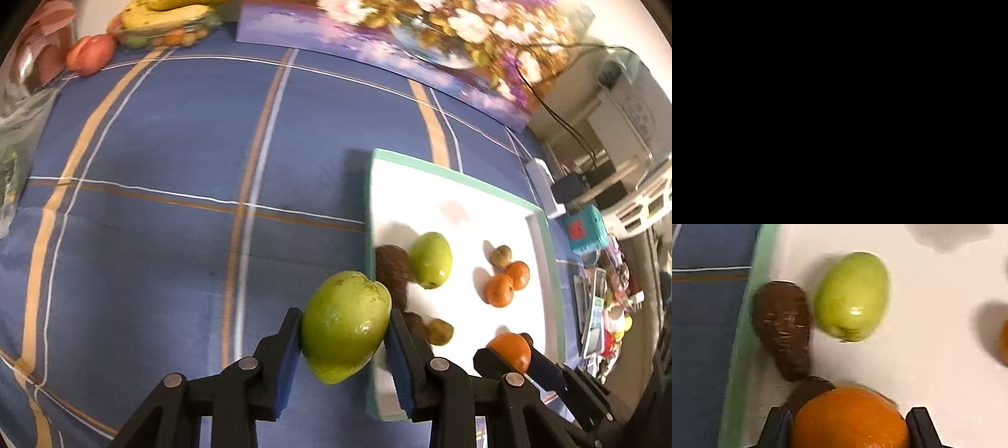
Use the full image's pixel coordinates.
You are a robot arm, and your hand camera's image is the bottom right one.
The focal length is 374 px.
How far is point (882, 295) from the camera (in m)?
0.19
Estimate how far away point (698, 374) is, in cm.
21.5
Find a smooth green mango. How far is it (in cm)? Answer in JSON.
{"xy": [853, 297], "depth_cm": 18.4}
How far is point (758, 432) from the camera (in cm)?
19.2
